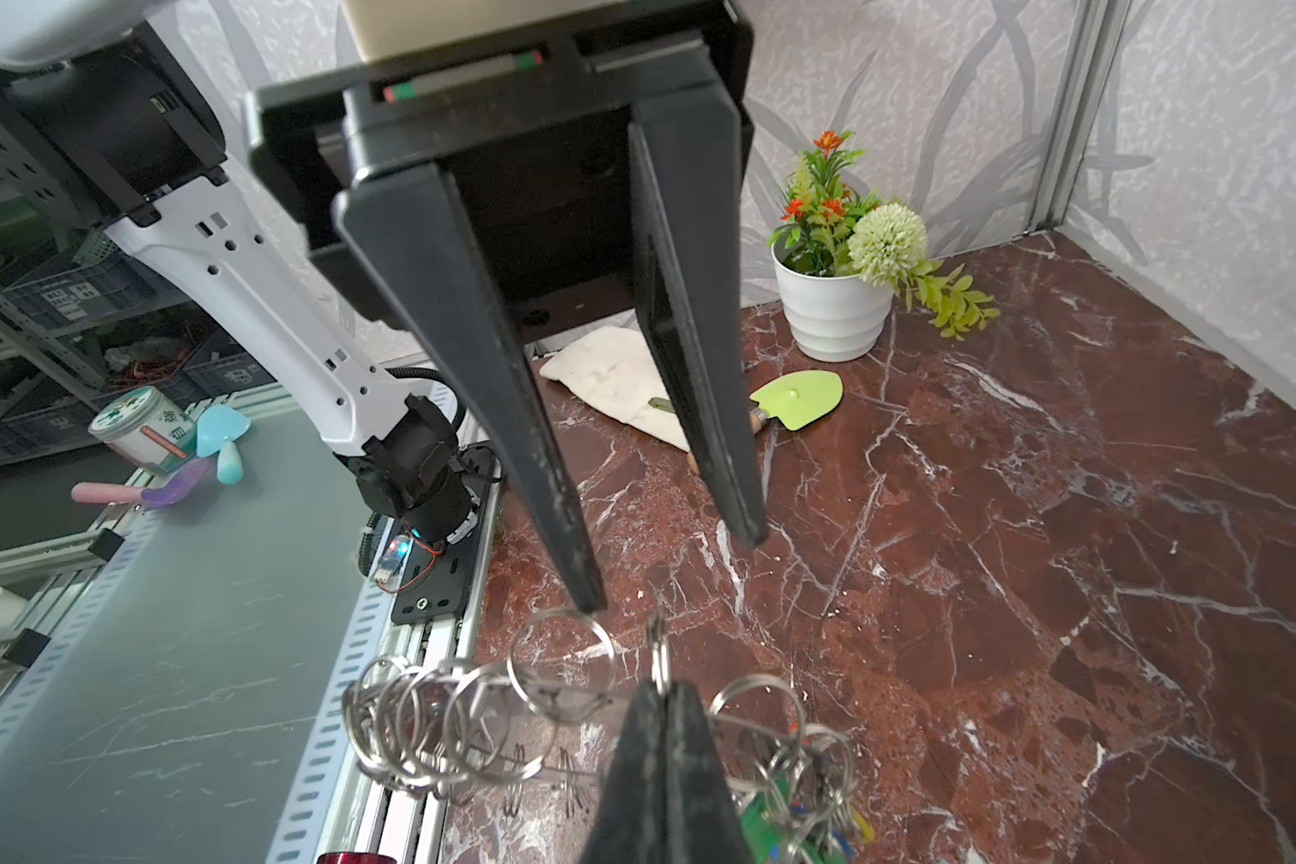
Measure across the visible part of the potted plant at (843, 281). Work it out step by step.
Actual size ≈ 15.8 cm
Edge pixels: (791, 326), (918, 217)
Apparent size = √((918 - 791)² + (326 - 217)²) = 167 px
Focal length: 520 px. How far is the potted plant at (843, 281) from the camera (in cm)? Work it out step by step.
Depth = focal length · actual size / apparent size = 520 · 15.8 / 167 = 49.2 cm
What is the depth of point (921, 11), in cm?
55.6
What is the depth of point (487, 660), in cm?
43.9
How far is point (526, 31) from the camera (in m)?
0.104
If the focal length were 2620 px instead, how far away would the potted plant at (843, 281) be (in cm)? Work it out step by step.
Depth = focal length · actual size / apparent size = 2620 · 15.8 / 167 = 247.9 cm
